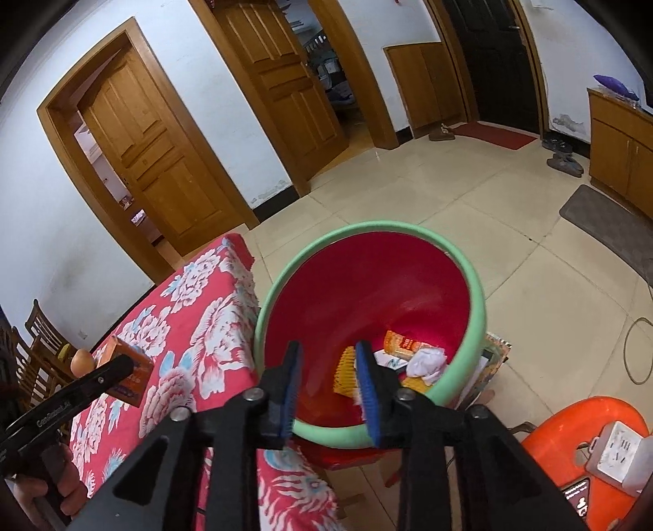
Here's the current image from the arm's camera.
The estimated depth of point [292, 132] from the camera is 176.4 cm.
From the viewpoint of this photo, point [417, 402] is 7.4 cm away.
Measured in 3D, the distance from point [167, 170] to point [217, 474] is 214.0 cm.
